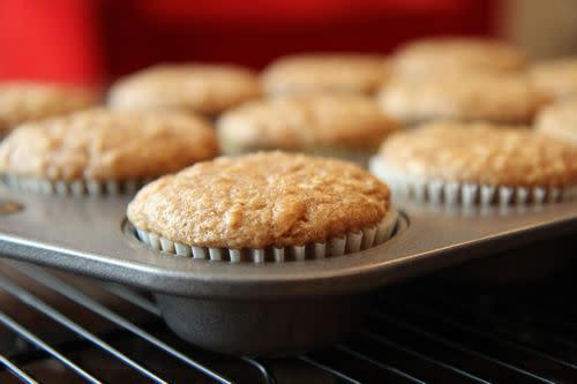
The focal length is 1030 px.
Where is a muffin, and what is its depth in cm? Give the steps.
Position in the image: (263, 209)
Opposite edges: (127, 213), (390, 206)
Size in pixels = √((390 - 127)² + (213 - 206)²) = 263 px
Actual size ≈ 7.2 cm
Depth = focal length · actual size / size in pixels = 1030 · 7.2 / 263 = 28.2 cm
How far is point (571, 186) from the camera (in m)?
0.331
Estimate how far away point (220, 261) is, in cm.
27.1
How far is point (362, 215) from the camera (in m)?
0.281
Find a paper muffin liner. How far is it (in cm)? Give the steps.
Position in the image: (278, 253)
Opposite edges: (142, 241), (394, 232)
Size in pixels = √((394 - 142)² + (241 - 232)²) = 252 px
Actual size ≈ 6.7 cm
Depth = focal length · actual size / size in pixels = 1030 · 6.7 / 252 = 27.4 cm
